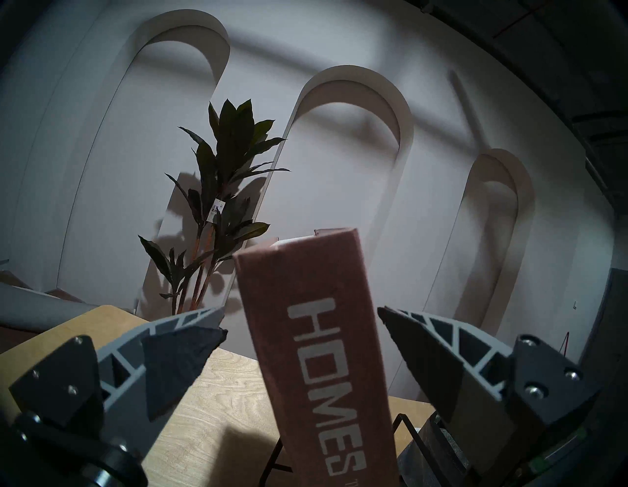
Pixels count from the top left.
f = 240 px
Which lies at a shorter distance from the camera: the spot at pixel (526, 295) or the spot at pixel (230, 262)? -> the spot at pixel (230, 262)
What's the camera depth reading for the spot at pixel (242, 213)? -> 1.37 m
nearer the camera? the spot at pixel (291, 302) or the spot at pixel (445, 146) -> the spot at pixel (291, 302)
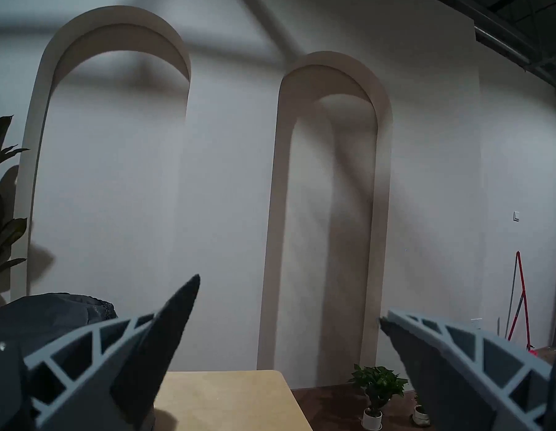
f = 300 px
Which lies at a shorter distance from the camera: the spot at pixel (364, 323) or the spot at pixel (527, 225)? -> the spot at pixel (364, 323)
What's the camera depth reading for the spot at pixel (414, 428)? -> 1.46 m
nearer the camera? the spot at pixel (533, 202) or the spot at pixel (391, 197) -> the spot at pixel (391, 197)
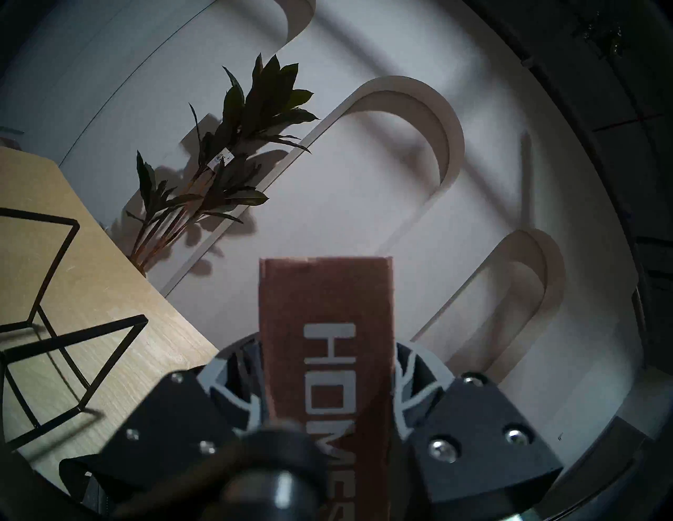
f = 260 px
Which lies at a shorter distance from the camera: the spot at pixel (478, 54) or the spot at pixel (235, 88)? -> the spot at pixel (235, 88)
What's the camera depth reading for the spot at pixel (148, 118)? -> 1.45 m
